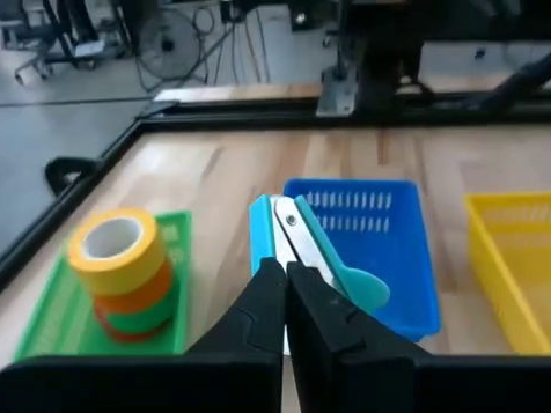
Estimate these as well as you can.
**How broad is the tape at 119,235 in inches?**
2.3in.

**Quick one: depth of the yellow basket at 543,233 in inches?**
11.8in.

